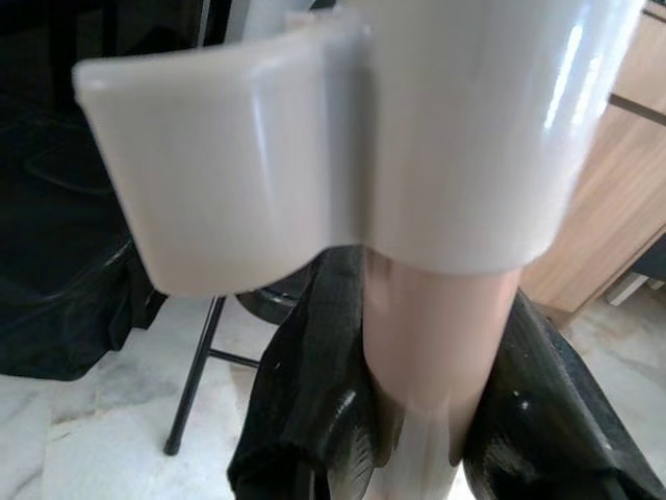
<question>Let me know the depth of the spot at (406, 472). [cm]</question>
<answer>about 6.8 cm</answer>
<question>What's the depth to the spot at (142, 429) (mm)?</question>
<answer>about 702 mm</answer>
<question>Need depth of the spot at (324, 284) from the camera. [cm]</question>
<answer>about 7.0 cm</answer>
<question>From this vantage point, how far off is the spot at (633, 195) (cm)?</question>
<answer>about 90.7 cm</answer>
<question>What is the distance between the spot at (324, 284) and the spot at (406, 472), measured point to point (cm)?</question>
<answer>about 3.3 cm</answer>
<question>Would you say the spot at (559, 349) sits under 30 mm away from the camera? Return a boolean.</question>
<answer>false</answer>
